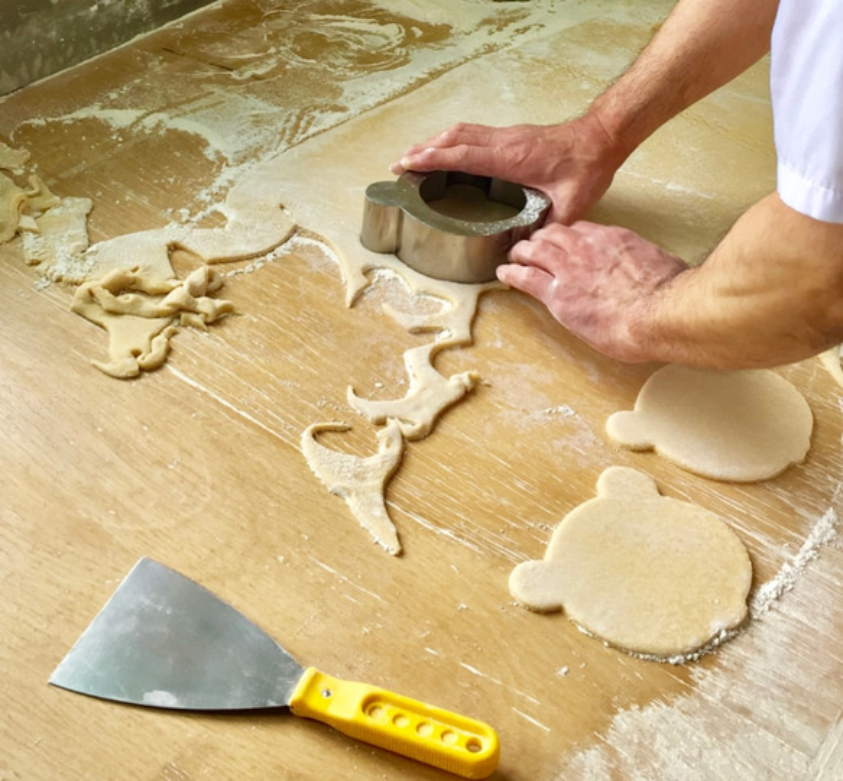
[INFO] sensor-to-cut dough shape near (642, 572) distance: 71.6 centimeters
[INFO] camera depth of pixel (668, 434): 79.7 centimeters
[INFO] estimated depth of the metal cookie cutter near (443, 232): 87.0 centimeters
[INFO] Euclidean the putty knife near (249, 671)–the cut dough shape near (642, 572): 21.7 centimeters
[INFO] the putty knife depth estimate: 64.6 centimeters
